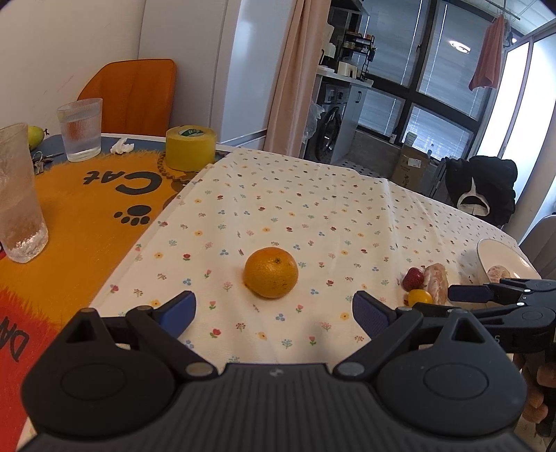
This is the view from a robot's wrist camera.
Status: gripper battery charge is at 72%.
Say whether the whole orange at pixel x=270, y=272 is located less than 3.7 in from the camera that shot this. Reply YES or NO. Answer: NO
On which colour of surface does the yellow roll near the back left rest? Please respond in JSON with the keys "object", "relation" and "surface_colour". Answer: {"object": "yellow roll", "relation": "on", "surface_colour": "orange"}
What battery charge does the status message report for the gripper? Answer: 72%
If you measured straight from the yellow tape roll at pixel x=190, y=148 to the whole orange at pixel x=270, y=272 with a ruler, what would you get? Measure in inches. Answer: 9.6 in
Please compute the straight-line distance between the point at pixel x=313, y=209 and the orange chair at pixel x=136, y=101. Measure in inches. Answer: 33.0 in
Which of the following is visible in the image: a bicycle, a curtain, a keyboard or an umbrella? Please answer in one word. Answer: Curtain
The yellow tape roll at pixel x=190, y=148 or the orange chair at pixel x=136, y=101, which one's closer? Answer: the yellow tape roll
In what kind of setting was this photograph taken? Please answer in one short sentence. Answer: The photograph was taken indoors, in a room with large windows.
